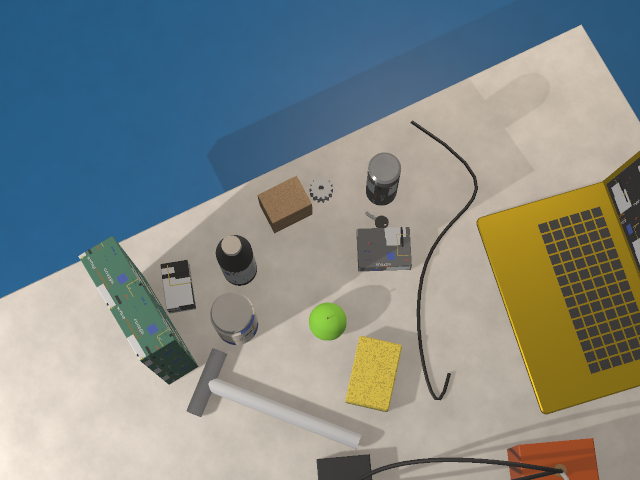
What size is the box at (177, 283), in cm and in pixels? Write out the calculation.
True size ≈ 8.2 cm
Opposite edges: (174, 262), (181, 311)
Size in the image = √((181 - 174)² + (311 - 262)²) = 49 px
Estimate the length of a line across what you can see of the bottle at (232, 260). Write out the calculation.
True size ≈ 5.5 cm
Opposite edges: (220, 266), (252, 253)
Size in the image = √((252 - 220)² + (266 - 253)²) = 35 px
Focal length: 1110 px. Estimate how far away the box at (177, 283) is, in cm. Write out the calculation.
Distance = focal length × true size / size in the image = 1110 × 8.2 / 49 = 185.8 cm
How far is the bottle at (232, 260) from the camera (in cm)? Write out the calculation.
Distance = focal length × true size / size in the image = 1110 × 5.5 / 35 = 174.4 cm
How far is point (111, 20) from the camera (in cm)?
293.3
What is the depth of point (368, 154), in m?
1.91
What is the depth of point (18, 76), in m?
2.90
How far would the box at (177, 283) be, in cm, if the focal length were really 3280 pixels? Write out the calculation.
Distance = focal length × true size / size in the image = 3280 × 8.2 / 49 = 548.9 cm
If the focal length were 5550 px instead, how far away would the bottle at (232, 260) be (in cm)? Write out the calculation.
Distance = focal length × true size / size in the image = 5550 × 5.5 / 35 = 872.1 cm
